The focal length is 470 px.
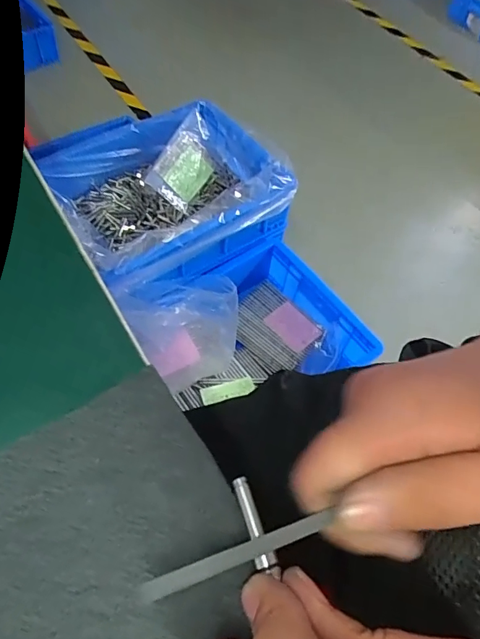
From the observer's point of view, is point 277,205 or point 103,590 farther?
point 277,205

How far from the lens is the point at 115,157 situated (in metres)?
0.867

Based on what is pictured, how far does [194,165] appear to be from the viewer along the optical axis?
87.8cm

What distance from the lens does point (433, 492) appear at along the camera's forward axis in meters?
0.141

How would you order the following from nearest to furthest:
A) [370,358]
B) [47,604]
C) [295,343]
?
[47,604] → [370,358] → [295,343]

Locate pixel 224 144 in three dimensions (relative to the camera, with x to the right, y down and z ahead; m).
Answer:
(-0.029, -0.338, 0.910)

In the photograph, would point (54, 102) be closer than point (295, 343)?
No

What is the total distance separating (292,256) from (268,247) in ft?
0.180

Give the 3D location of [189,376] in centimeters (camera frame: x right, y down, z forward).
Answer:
(-8.5, 9.5, 79.1)

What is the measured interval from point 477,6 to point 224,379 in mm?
1758

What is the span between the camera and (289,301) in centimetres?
92.4

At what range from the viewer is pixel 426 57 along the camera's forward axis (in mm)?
1628

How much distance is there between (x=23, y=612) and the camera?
5.25 inches

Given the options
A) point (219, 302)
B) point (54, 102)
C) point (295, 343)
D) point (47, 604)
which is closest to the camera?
point (47, 604)

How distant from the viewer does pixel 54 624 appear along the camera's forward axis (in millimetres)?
132

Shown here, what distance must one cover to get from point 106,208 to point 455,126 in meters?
1.240

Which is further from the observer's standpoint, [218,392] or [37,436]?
[218,392]

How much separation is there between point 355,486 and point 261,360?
0.724m

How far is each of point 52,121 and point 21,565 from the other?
1277 millimetres

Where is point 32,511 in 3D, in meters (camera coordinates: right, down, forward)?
(-0.065, 0.060, 0.146)

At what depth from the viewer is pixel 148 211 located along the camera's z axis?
34.07 inches

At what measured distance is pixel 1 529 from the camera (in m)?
0.143

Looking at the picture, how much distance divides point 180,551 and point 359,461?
62mm
